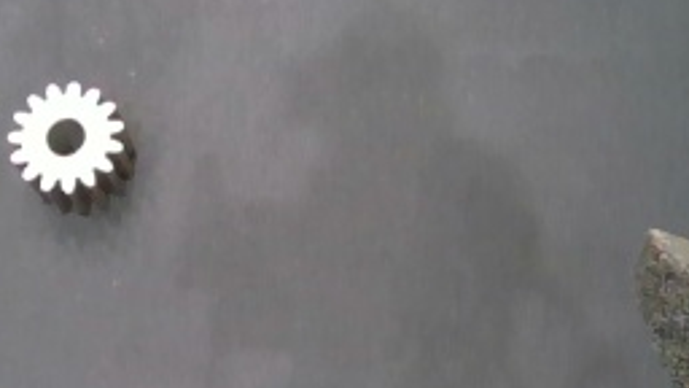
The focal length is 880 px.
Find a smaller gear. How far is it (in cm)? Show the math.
Pixel: (71, 154)
Opposite edges: (25, 177), (116, 119)
Apparent size = sqrt((116 - 25)**2 + (177 - 119)**2) = 108 px
Real size ~ 3.9 cm
Depth = focal length * real size / apparent size = 880 * 3.9 / 108 = 31.8 cm
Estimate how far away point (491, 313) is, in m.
0.316
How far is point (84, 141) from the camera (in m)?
0.322
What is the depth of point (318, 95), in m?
0.337
